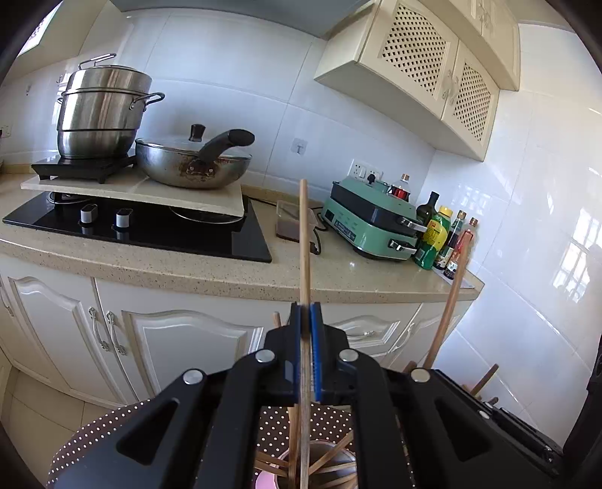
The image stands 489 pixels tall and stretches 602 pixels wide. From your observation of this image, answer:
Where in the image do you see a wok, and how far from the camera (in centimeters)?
(192,166), 39.7 centimeters

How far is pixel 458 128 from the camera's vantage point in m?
0.643

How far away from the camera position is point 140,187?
40.0cm

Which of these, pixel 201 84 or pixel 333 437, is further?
pixel 201 84

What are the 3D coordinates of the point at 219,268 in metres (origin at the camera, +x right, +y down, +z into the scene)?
(-0.147, 0.030, 0.390)

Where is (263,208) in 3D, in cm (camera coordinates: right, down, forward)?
(-13.6, -15.0, 78.0)

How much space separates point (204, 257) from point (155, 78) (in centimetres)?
74.9

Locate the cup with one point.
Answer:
(263, 482)

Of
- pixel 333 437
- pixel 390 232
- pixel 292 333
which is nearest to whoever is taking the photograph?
pixel 292 333

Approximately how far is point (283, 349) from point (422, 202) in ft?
4.047

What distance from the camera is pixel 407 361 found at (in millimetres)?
804

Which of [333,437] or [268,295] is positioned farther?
[268,295]

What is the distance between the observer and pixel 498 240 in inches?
27.18

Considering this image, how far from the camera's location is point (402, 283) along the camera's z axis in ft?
1.919

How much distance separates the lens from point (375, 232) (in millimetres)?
615

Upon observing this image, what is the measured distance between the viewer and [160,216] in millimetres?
471

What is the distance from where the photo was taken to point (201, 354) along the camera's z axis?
0.449 metres

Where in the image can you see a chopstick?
(304,241)

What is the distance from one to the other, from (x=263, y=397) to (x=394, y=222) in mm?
609

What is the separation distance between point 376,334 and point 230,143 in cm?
59.1
